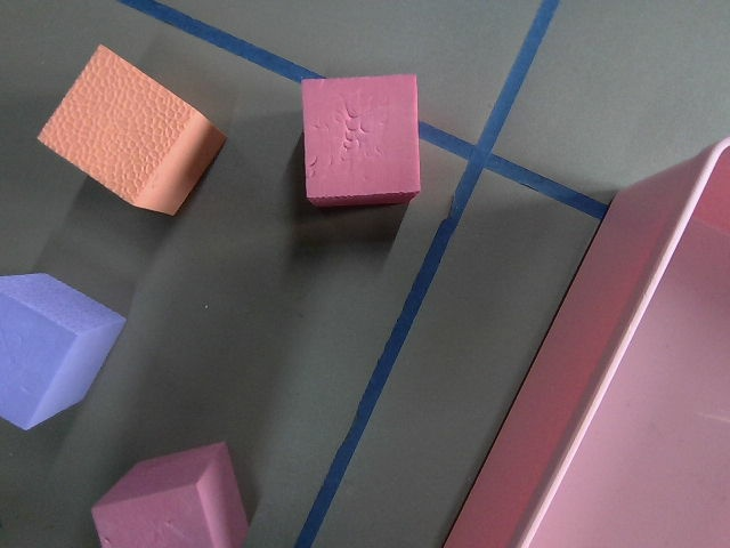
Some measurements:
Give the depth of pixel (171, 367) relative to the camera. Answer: It's 33.6 centimetres away.
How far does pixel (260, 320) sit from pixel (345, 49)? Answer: That's roughly 17.8 centimetres.
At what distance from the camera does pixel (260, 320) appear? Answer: Roughly 33.5 centimetres from the viewpoint.
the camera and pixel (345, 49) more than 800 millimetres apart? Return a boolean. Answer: false
